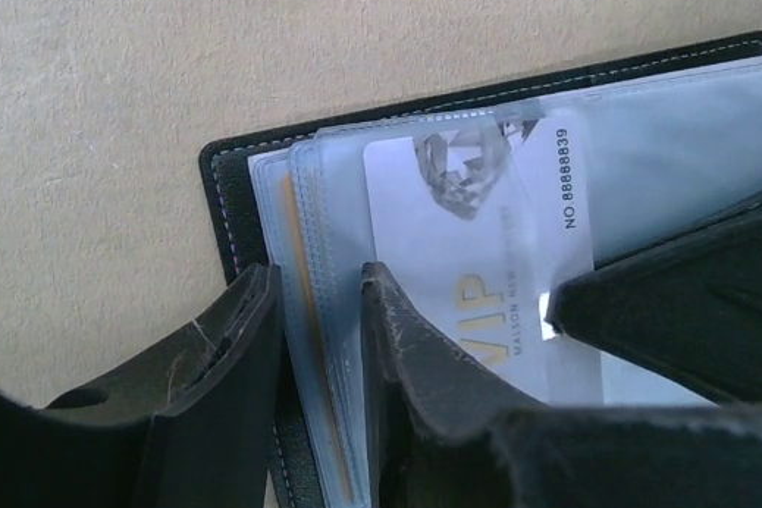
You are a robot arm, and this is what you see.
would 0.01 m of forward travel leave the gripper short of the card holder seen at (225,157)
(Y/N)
Y
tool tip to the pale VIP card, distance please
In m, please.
0.042 m
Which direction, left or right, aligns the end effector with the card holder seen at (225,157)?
Left
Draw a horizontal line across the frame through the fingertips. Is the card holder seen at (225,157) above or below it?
Above
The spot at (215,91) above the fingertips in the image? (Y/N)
Y
